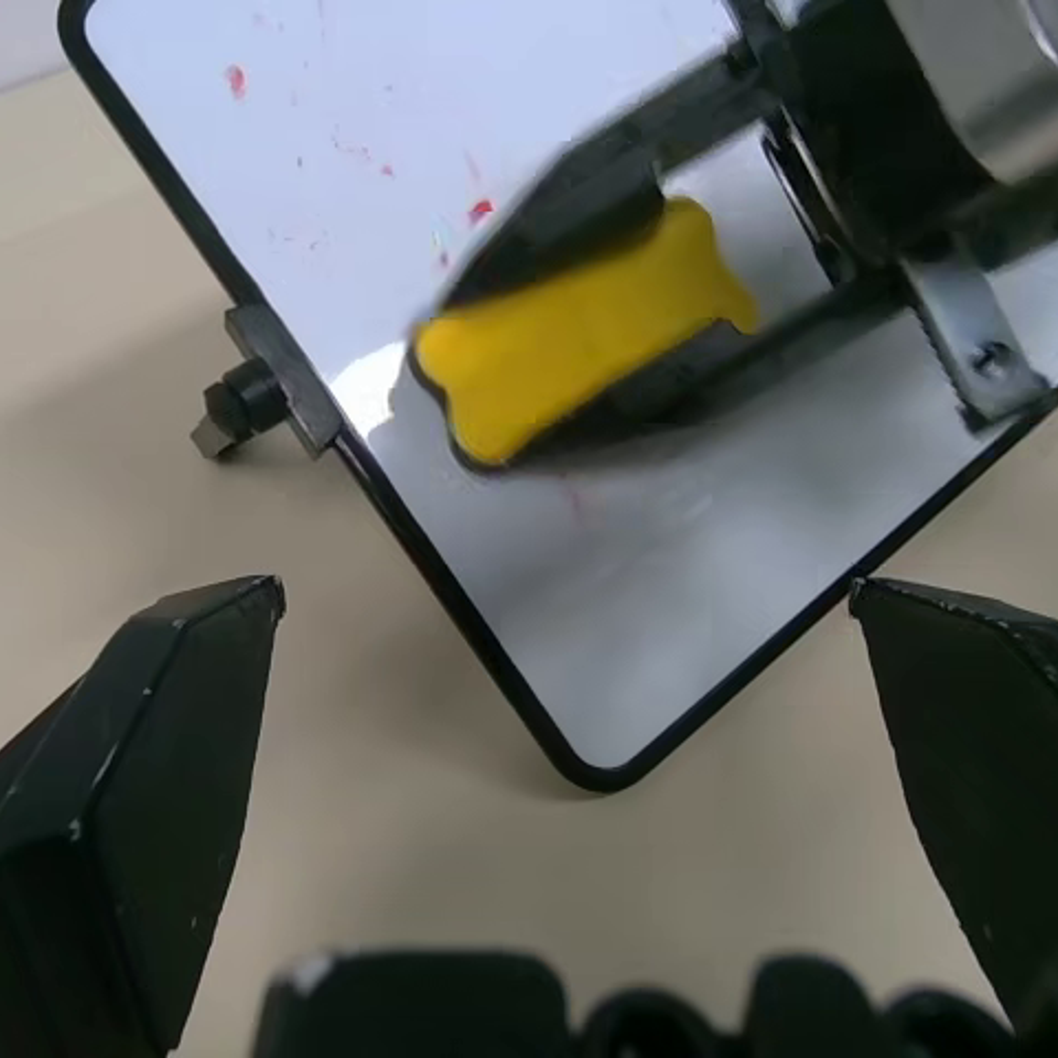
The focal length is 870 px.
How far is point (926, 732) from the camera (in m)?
0.089
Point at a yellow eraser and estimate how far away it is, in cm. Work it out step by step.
Pixel: (512, 362)
Edge pixels: (445, 405), (719, 258)
Size in pixels = √((719 - 445)² + (405 - 258)²) = 311 px
Physical size ≈ 5.9 cm
Depth = focal length · physical size / size in pixels = 870 · 5.9 / 311 = 16.5 cm
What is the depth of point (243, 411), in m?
0.169
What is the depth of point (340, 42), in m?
0.176
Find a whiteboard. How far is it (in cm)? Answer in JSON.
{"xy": [340, 133], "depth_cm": 17.6}
